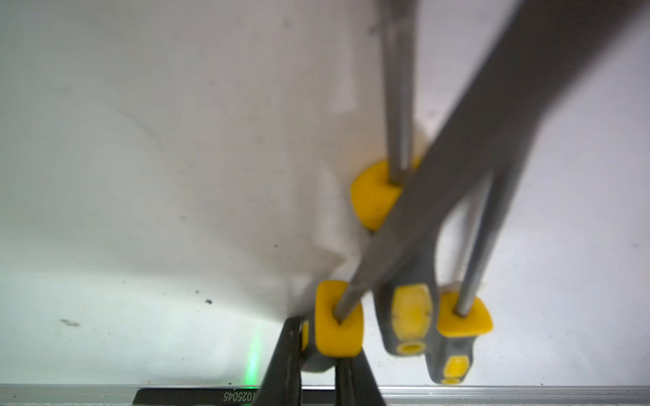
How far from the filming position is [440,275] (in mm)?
72

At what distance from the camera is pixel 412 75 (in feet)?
0.108

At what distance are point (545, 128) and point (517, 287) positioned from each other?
63 millimetres

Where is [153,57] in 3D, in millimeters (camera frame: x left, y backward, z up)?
(23, -31, 18)

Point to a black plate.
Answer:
(197, 396)

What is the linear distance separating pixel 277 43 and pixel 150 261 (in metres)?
0.067

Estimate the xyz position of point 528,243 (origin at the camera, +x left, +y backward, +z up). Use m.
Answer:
(-0.055, -0.060, -0.011)

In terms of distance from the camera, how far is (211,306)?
0.087m

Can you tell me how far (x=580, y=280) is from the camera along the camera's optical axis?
74 mm

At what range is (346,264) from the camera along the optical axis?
67 millimetres

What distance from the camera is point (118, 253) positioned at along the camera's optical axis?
0.063m

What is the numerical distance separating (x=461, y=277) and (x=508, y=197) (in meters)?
0.034

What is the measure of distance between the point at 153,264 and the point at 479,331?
0.348 ft

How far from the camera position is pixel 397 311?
6.3 centimetres

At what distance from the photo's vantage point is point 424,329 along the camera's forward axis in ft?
0.215

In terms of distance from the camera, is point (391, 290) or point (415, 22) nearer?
point (415, 22)

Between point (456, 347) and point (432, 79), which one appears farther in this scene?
point (456, 347)

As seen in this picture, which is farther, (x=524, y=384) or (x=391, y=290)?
(x=524, y=384)
